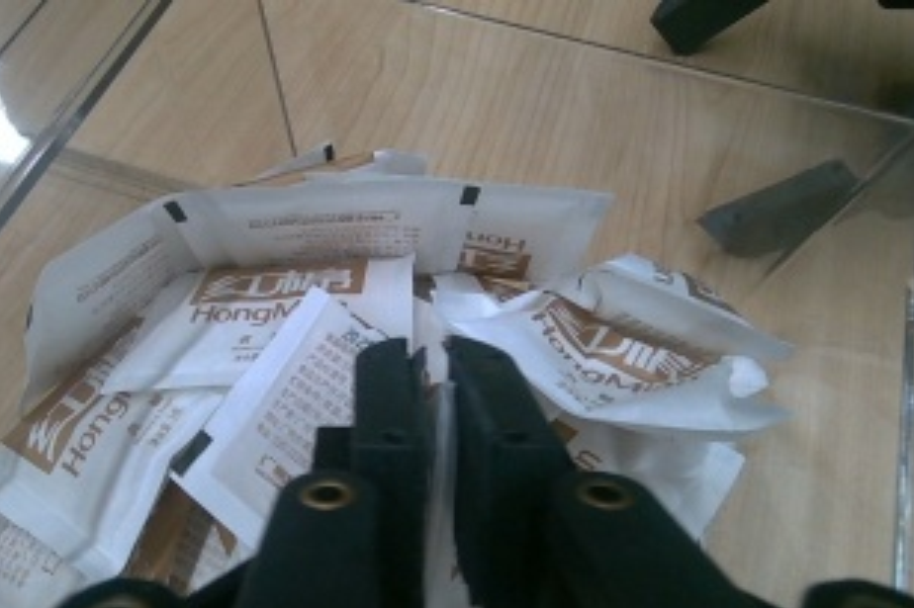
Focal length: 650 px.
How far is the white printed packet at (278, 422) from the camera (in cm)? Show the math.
Actual span: about 4.8 cm
Endpoints: (208, 512), (358, 320)
Apparent span = sqrt((358 - 208)^2 + (512 - 320)^2) = 244 px
Distance from the camera = focal length * actual span / apparent span = 650 * 4.8 / 244 = 12.8 cm
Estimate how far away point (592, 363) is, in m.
0.129
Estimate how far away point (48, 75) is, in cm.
26.6
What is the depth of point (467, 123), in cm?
24.3
